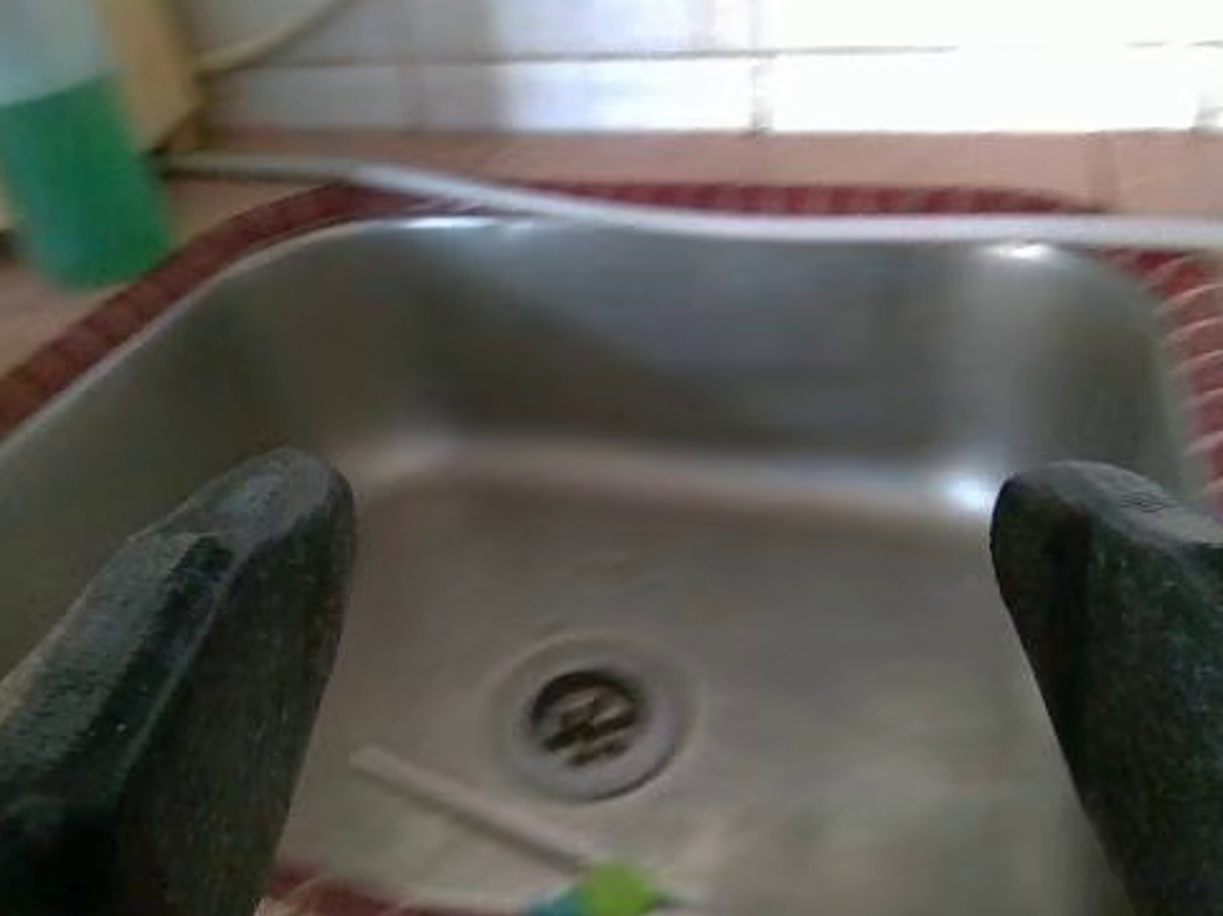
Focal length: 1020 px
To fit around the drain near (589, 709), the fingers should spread 7.2 cm.
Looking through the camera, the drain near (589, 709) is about 41.9 cm away.
